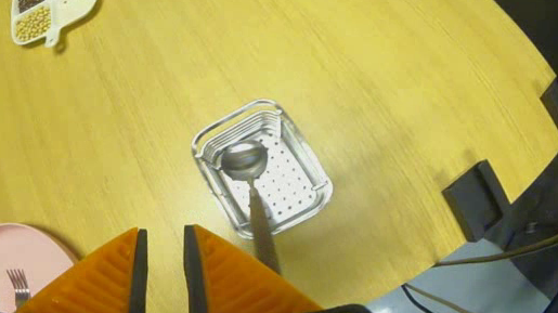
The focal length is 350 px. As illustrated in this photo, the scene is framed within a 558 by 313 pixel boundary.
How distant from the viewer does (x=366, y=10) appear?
39.6 centimetres

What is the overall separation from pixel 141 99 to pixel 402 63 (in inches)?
12.03

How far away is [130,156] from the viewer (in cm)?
36.4

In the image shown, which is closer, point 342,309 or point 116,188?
point 342,309

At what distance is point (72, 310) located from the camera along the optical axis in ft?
0.266

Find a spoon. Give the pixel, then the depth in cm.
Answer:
(245, 162), 32.2 cm

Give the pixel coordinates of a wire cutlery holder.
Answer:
[288,179]

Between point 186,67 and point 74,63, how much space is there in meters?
0.165

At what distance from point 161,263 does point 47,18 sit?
41.8cm

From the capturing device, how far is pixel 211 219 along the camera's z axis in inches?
13.61

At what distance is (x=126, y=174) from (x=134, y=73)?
0.472 feet

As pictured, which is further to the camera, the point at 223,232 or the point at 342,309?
the point at 223,232

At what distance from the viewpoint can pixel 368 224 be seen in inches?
13.38

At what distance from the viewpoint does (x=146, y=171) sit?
359mm

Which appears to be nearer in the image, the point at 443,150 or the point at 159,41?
the point at 443,150

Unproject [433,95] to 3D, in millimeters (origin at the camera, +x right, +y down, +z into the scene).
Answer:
(178, -66, 367)

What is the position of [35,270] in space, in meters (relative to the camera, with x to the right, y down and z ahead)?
(-0.265, 0.171, 0.328)

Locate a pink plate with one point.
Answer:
(0, 259)

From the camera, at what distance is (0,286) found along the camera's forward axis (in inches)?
12.62

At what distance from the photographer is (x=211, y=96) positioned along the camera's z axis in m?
0.378
